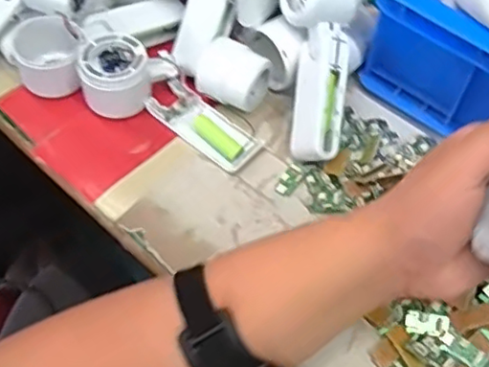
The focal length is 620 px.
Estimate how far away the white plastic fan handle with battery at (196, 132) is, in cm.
53.4
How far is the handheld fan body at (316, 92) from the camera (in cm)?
51.3
